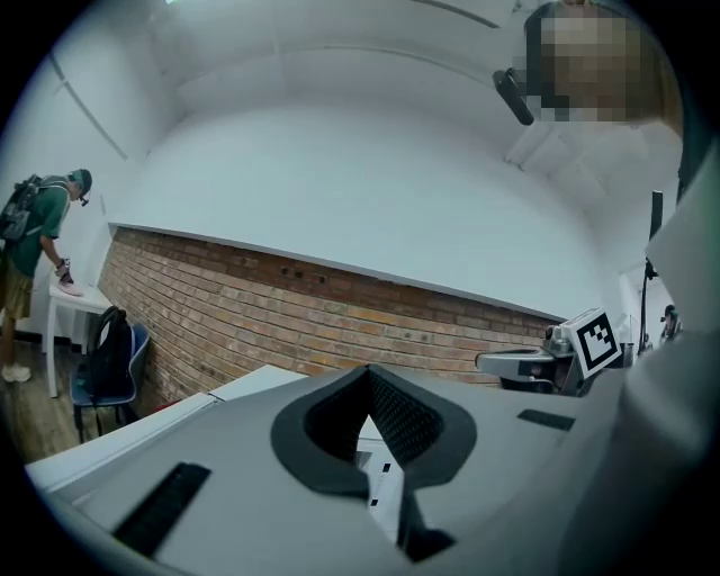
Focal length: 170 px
Please tell me the depth of pixel (461, 176) as seen from the camera.
=> 89.9cm
Please tell me the depth of pixel (313, 195) as seen from the camera.
=> 75.1cm
Please tell me the depth of pixel (494, 268) as seen from the camera.
=> 76.1cm
Please tell me the depth of pixel (365, 279) as seen from the camera.
=> 82.3cm
Please tell me the depth of pixel (314, 354) as seen from the camera.
=> 71.2cm
Please tell me the depth of pixel (281, 199) as seen from the camera.
=> 73.1cm
What's the z-distance of pixel (336, 275) from the camera?
=> 81.6cm
Now find how far pixel (365, 279) is from pixel (313, 195).
=> 48.6cm
